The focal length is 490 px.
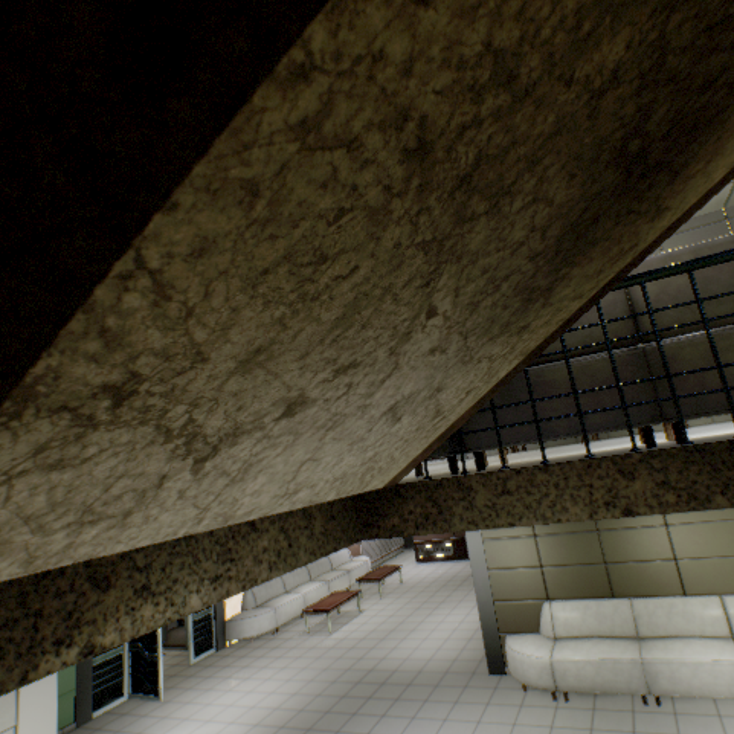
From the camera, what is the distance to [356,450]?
208 cm

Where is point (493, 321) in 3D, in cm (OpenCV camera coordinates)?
(50, -18, 186)

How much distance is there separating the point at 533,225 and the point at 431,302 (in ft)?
1.28

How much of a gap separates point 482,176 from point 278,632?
13.8 m

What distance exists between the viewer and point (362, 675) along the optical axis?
9.25 metres

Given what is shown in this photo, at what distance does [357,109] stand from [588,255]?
1.52 m

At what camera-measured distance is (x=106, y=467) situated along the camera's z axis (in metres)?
1.10

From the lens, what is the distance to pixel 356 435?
1.93m

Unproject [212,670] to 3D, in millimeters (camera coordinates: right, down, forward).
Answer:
(-3190, 6335, 10842)

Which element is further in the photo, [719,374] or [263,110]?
[719,374]

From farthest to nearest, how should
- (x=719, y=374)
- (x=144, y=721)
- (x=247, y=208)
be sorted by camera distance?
(x=144, y=721) > (x=719, y=374) > (x=247, y=208)

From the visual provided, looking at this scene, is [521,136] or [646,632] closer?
[521,136]

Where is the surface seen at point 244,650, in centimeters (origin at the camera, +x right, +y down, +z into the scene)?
(-275, 646, 1176)

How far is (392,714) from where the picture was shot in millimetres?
7626

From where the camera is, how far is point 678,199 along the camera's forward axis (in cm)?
209

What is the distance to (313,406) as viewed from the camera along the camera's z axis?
1.48 m

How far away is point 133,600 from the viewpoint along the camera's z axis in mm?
1733

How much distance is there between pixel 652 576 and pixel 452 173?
848 cm

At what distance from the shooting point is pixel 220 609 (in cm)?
1236

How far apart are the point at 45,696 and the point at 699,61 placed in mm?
5833

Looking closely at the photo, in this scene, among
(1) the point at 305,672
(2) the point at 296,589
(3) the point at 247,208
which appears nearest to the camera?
(3) the point at 247,208

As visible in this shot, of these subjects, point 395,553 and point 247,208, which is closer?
point 247,208

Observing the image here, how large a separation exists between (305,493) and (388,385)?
0.69 metres
